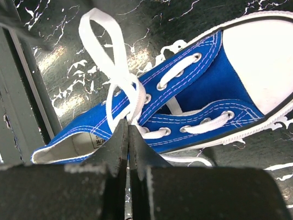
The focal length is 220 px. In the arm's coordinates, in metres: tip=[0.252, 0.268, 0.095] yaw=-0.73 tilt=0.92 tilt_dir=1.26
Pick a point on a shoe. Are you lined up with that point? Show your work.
Shoe: pixel (200, 93)
Where the gripper would land if lowered straight down: (128, 128)
Offset right in the image: about 0.041 m
Offset up in the image: about 0.023 m
Image right, in the arm's axes = (cos(yaw), sin(yaw)) = (cos(-0.73), sin(-0.73)) = (0.745, -0.667)
Image up, in the arm's axes = (-sin(yaw), cos(yaw)) = (0.667, 0.745)
Move = offset right * image right + offset up * image up = 0.041 * (0.745, -0.667) + 0.023 * (0.667, 0.745) = (0.046, -0.010) m
Goal = tip + move = (0.252, 0.268) + (0.046, -0.010) = (0.298, 0.258) m
Distance to move = sqrt(0.046^2 + (-0.010)^2) = 0.047 m
Lined up (within 0.02 m)? 0.047 >= 0.02, so no
